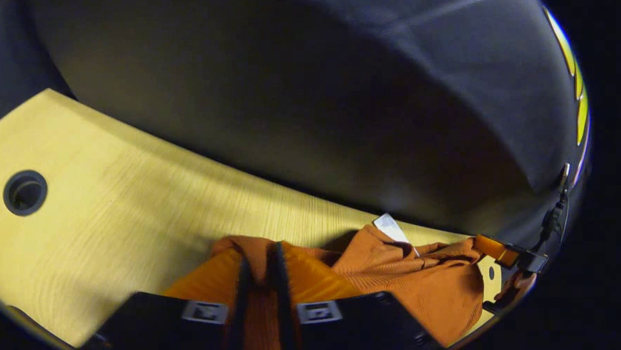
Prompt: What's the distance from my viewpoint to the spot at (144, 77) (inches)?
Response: 4.8 inches, roughly.

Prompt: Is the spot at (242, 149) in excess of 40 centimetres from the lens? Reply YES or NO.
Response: NO

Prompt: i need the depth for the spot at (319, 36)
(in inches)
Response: The spot at (319, 36) sits about 4.1 inches away.

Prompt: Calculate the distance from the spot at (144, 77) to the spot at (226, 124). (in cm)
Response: Best guess: 8.4 centimetres.

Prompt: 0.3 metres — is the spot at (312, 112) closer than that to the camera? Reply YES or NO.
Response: YES

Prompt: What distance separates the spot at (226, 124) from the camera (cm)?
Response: Approximately 16.5 centimetres.

